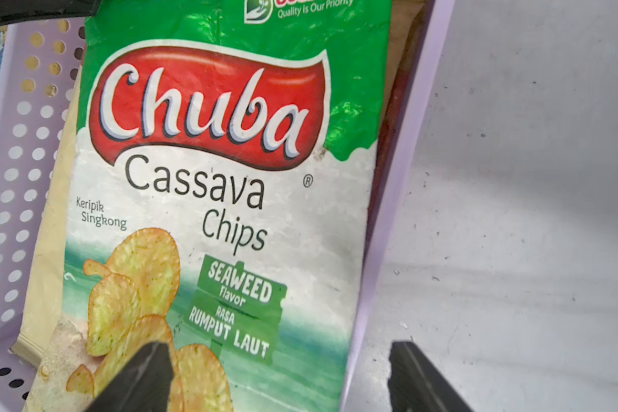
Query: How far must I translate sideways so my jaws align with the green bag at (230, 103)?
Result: 2.5 centimetres to the left.
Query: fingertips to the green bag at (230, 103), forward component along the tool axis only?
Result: 10.5 centimetres.
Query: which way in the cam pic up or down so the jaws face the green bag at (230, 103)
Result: Up.
